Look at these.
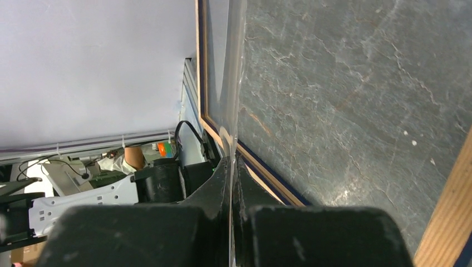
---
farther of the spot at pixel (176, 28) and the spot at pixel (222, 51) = the spot at pixel (176, 28)
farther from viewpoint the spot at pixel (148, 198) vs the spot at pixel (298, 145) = the spot at pixel (148, 198)
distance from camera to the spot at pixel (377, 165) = 6.5in
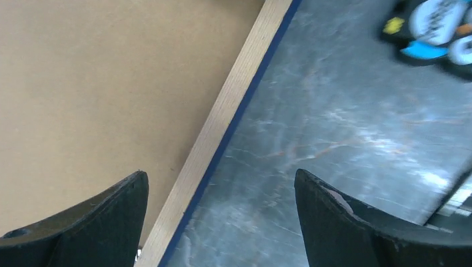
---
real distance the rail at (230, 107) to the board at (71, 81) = 6.2in
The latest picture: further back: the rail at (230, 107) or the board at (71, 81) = the board
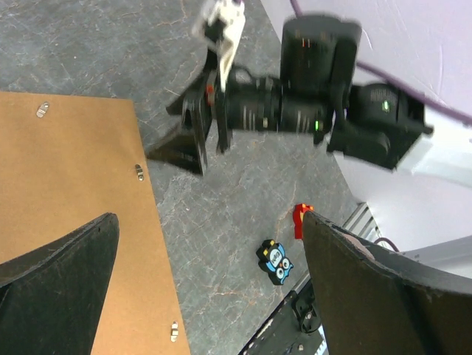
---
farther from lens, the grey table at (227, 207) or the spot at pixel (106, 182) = the grey table at (227, 207)
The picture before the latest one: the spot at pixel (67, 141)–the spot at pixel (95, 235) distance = 8.0in
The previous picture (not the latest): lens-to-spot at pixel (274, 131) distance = 9.0in
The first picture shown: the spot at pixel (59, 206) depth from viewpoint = 16.0in
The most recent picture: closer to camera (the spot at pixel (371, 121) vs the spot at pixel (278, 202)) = the spot at pixel (371, 121)
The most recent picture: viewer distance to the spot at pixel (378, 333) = 3.3in
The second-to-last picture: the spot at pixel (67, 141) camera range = 10.0in
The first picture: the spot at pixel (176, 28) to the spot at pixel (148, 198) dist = 14.8in
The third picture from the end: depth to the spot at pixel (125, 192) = 15.9in
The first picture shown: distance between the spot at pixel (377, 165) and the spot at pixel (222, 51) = 11.5in
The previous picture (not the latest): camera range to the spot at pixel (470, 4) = 7.6in
